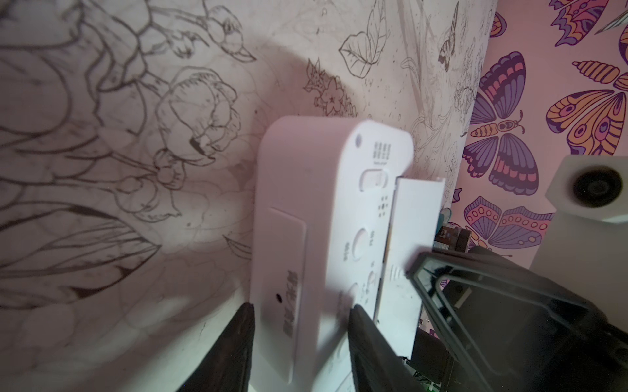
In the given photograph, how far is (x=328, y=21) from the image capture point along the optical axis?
0.392 feet

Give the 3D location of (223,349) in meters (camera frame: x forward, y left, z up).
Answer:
(0.069, 0.025, -0.046)

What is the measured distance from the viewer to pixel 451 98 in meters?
0.362

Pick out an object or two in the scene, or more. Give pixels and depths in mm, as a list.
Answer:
- raised cover (412, 220): 116 mm

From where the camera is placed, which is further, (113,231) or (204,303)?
(204,303)

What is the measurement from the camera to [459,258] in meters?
0.127

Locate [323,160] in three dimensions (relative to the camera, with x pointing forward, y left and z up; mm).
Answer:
(71, -7, 10)

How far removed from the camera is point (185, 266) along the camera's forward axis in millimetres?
86

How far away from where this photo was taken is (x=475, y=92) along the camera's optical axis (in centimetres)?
54.1

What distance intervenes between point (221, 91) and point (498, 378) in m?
0.183

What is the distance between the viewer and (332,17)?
12.1 centimetres

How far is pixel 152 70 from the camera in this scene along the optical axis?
0.068 m

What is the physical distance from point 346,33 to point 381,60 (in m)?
0.051

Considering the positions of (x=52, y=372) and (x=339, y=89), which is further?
(x=339, y=89)

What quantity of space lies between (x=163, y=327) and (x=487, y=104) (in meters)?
0.763

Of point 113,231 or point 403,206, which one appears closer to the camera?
point 113,231

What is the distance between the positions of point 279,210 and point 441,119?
356 millimetres

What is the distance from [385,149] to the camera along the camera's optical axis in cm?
9.0
